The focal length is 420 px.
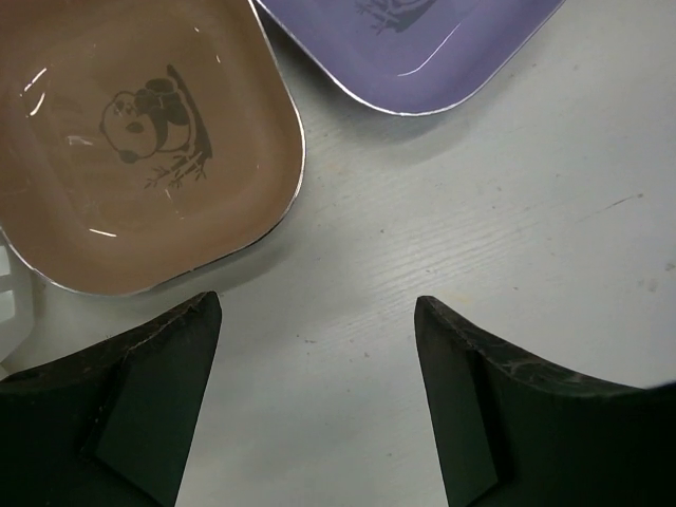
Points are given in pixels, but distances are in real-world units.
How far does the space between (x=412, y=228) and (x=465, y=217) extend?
31 mm

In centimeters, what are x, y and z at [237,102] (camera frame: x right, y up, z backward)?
(-4.8, 8.0, -21.5)

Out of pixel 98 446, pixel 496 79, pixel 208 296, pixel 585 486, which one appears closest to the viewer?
pixel 585 486

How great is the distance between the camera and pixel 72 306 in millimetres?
225

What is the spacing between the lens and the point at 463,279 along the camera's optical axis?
240mm

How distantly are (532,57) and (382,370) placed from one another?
0.641 feet

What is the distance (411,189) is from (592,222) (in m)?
0.111

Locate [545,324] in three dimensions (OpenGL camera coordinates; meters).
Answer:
(0.130, -0.040, -0.248)

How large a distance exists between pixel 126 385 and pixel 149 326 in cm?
2.6

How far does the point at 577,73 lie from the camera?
230 millimetres

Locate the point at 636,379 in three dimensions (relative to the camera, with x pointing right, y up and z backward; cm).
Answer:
(19.2, -7.6, -25.6)

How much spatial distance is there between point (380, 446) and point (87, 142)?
0.776ft

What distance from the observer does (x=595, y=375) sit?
254mm

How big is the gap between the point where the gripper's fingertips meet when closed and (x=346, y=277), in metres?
0.087

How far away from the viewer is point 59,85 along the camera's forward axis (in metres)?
0.207

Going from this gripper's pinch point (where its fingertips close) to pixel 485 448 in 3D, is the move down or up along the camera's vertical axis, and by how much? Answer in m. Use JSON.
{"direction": "down", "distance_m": 0.020}

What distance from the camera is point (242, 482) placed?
0.806 feet

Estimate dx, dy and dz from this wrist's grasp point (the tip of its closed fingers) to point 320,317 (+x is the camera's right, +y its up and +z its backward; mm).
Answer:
(0, -17, -87)

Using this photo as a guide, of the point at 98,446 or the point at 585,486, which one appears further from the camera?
the point at 98,446

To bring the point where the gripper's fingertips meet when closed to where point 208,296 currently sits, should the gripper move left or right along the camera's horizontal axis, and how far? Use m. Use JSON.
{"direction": "left", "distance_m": 0.036}

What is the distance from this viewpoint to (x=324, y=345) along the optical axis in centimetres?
23.9

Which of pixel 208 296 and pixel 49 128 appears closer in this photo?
pixel 208 296

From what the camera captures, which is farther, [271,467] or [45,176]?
[271,467]

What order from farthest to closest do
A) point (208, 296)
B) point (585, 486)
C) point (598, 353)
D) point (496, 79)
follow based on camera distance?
point (598, 353) → point (496, 79) → point (208, 296) → point (585, 486)

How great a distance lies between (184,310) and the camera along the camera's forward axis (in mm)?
123

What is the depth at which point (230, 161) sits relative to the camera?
0.721 ft

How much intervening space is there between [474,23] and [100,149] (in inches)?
8.24
